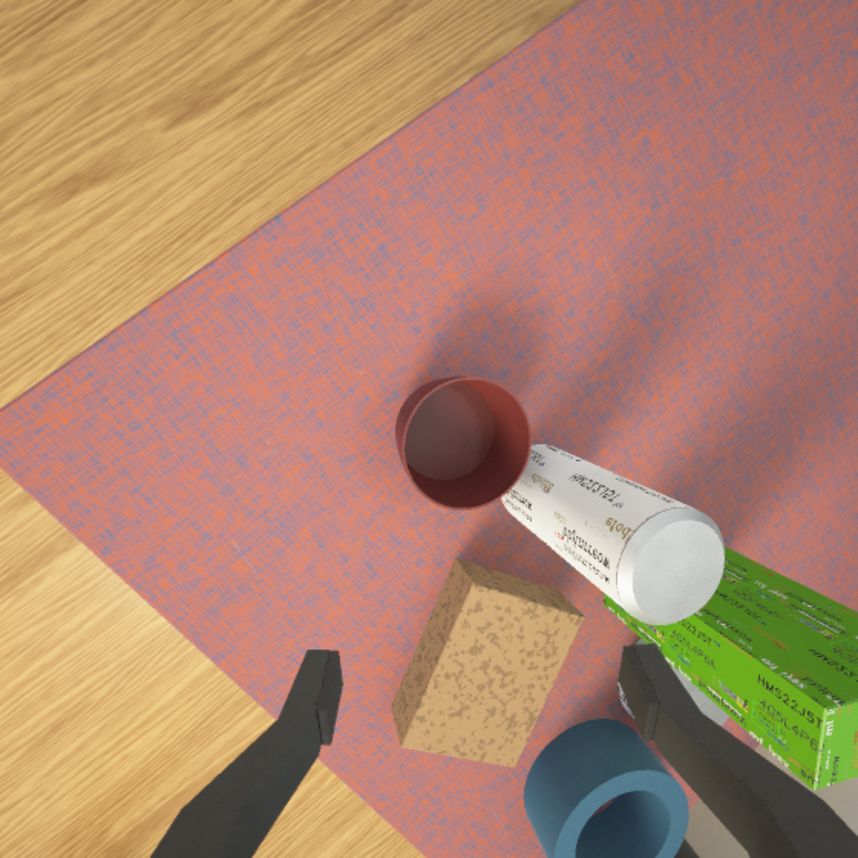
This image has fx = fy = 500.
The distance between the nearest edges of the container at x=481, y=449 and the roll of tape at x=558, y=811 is 22 centimeters.
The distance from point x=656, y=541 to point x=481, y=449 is 13 centimeters.
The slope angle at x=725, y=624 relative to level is 90 deg.
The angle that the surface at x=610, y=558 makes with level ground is 90 deg.
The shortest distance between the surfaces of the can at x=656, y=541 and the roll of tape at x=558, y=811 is 17 centimeters.
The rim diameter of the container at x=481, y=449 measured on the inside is 7 centimeters.
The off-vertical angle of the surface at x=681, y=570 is 90 deg.
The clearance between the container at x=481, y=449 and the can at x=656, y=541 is 1 centimeter.
